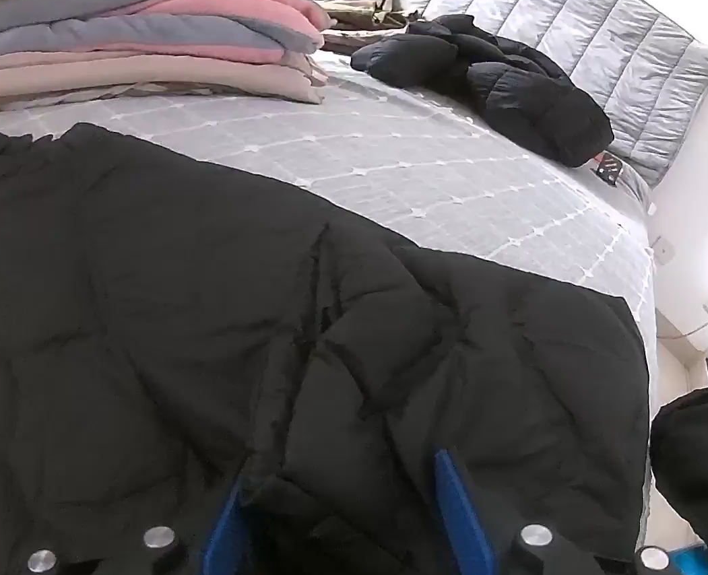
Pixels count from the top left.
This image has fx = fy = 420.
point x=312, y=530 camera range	3.5 inches
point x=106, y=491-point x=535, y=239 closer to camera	point x=106, y=491
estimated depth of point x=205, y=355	5.7 inches
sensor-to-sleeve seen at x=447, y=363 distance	4.9 inches
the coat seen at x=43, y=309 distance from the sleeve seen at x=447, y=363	6.2 inches
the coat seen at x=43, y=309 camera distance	5.4 inches
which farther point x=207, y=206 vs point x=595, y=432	point x=207, y=206
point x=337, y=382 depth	4.4 inches
